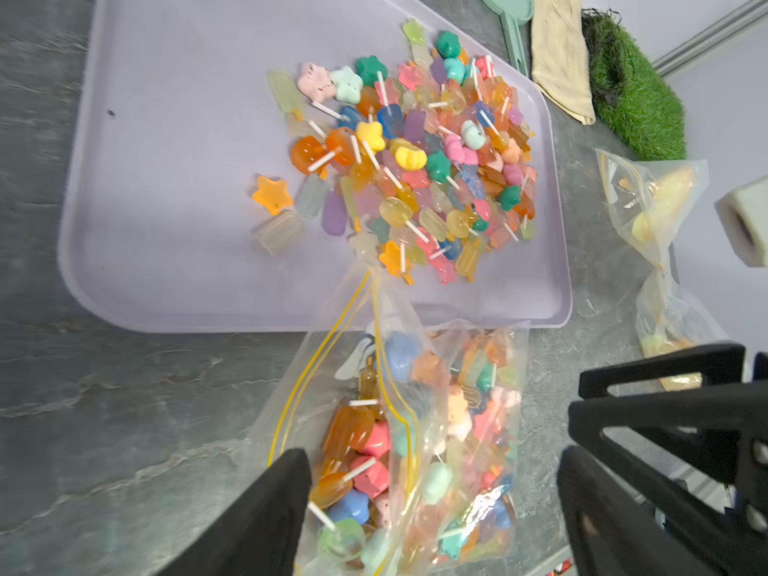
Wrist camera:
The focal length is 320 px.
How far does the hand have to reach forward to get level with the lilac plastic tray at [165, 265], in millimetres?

The forward offset of the lilac plastic tray at [165, 265] from the gripper's fingertips along the gripper's axis is 84 millimetres.

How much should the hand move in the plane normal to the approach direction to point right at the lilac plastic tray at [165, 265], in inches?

Aligning the claw with the lilac plastic tray at [165, 265] in the end effector's frame takes 5.1 inches to the left and 0.9 inches up.

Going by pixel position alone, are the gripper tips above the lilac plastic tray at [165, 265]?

No.

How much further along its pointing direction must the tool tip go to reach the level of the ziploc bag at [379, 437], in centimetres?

The approach depth from the fingertips to the ziploc bag at [379, 437] is about 7.1 centimetres.

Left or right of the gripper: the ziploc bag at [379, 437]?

The lateral correction needed for the ziploc bag at [379, 437] is to the left.

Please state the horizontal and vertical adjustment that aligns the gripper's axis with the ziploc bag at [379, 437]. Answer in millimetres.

The alignment correction needed for the ziploc bag at [379, 437] in the end effector's frame is 27 millimetres to the left and 75 millimetres down.

